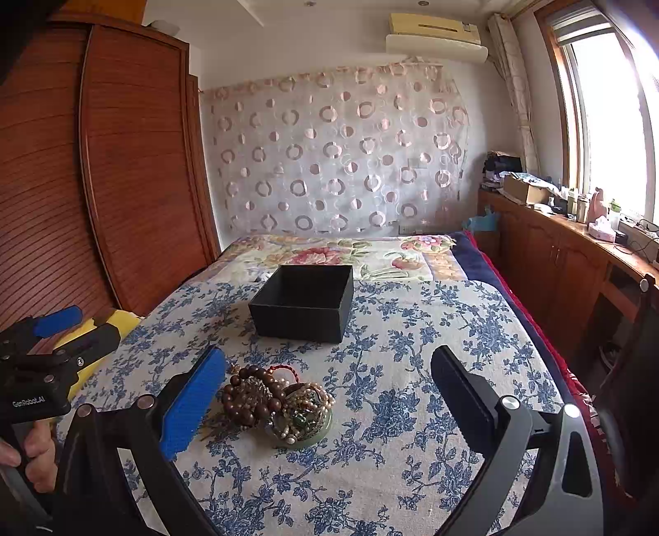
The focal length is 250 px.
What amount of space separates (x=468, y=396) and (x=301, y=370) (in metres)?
0.252

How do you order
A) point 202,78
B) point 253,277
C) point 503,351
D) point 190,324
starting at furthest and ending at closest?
point 202,78, point 253,277, point 190,324, point 503,351

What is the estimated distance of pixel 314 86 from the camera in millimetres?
1676

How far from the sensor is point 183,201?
117.7 centimetres

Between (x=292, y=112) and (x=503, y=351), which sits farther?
(x=292, y=112)

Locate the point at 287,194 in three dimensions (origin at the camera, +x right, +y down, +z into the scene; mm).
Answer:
(-363, -741, 2146)

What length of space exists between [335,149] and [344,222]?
651 mm

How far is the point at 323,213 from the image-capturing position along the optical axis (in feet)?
7.192

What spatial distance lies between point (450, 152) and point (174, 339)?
222.9 cm

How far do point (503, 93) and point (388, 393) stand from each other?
259.9 centimetres

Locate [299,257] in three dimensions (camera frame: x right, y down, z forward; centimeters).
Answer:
(-15.7, -11.0, 136.4)

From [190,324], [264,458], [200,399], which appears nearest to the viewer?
[200,399]

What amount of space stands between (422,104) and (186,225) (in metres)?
1.971

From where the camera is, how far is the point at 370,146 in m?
1.879

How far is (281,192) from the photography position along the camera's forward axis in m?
2.144

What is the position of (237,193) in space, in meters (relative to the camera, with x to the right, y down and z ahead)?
(-0.853, -0.791, 2.188)

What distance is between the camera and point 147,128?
0.798 metres

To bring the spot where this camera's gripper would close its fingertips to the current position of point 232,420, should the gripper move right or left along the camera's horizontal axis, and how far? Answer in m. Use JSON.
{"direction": "left", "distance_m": 0.094}

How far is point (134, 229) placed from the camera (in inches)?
33.01

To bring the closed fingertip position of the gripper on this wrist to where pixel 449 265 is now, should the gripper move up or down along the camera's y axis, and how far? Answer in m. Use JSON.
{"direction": "up", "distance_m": 0.097}

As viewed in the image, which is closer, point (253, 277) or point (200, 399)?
point (200, 399)

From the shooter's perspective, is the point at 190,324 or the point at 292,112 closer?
the point at 190,324

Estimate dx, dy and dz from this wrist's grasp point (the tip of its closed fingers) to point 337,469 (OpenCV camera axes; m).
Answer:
(0.007, 0.134, 0.050)

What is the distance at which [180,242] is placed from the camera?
1166 millimetres

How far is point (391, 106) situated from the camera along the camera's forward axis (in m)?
1.683

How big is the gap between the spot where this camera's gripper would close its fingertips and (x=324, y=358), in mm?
193

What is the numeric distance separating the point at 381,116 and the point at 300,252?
1.358 m
